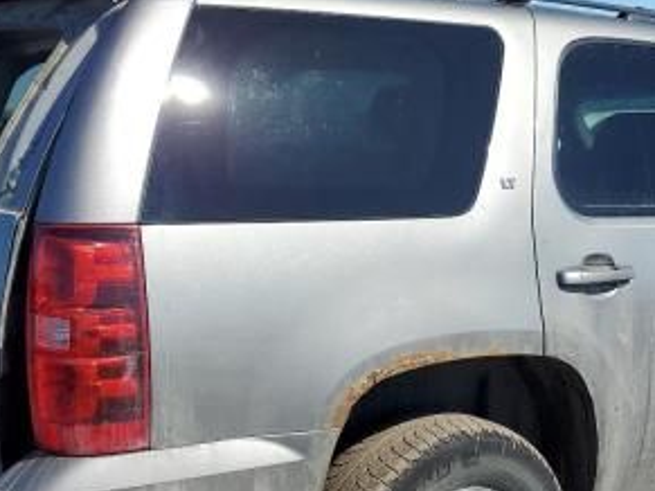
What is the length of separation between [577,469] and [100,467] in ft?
4.84

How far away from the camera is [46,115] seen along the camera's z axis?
282 centimetres

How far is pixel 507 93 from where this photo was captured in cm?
329

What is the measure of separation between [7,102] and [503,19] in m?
1.37

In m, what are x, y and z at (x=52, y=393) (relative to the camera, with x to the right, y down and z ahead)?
(-0.59, 0.32, 2.61)

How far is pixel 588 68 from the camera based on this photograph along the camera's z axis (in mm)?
3539

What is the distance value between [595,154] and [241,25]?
1.16m

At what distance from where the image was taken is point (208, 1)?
2919mm

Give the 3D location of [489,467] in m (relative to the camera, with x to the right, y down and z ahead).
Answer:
(0.43, 0.59, 3.08)

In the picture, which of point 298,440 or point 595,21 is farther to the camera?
point 595,21

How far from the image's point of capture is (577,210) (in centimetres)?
332

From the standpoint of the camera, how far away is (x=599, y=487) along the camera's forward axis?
11.1 feet

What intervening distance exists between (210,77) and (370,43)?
19.8 inches

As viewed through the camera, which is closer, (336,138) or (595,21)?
(336,138)

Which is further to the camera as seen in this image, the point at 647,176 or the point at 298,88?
the point at 647,176

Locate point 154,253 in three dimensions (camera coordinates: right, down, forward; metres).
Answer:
(-0.38, 0.02, 2.66)

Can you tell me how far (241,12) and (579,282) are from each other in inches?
45.7

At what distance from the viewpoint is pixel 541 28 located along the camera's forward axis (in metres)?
3.45

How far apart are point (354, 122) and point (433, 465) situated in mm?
900

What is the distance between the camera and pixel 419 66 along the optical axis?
3225 millimetres

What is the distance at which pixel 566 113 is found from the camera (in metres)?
3.43
